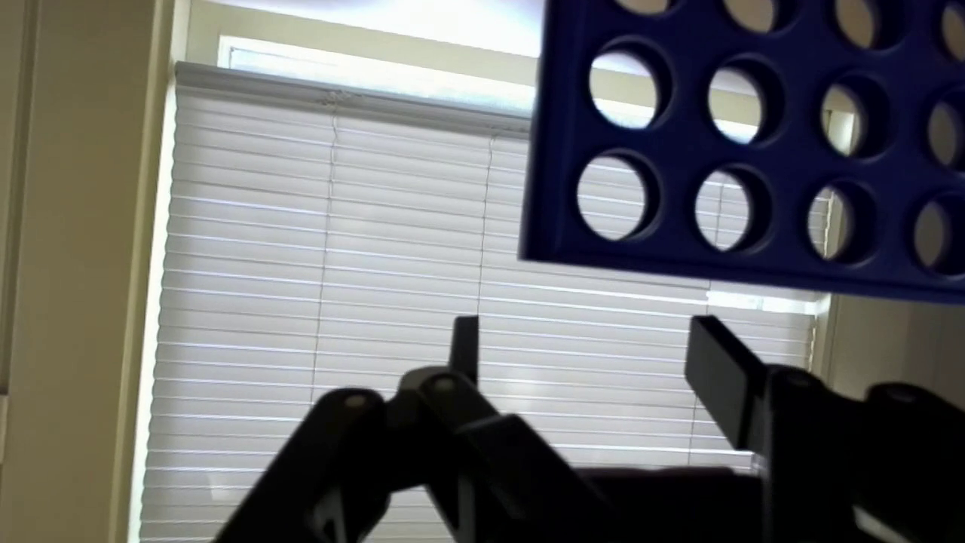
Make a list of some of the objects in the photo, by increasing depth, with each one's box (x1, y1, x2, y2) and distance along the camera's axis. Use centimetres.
blue connect four grid: [519, 0, 965, 303], 16.7 cm
white window blind: [139, 66, 813, 543], 66.5 cm

